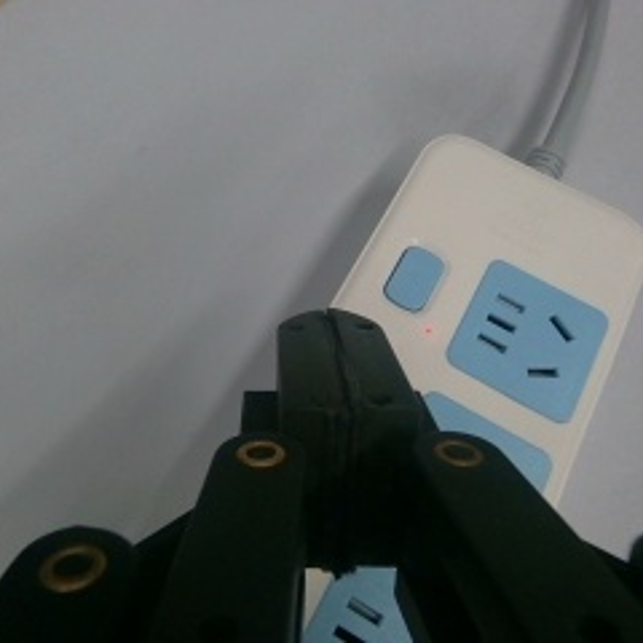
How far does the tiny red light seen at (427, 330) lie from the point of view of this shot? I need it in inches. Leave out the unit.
5.9
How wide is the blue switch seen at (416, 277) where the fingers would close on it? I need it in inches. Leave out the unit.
0.4
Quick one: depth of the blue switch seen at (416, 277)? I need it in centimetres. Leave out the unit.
15.4
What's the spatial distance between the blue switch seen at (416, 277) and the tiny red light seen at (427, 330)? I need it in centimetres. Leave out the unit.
1.5
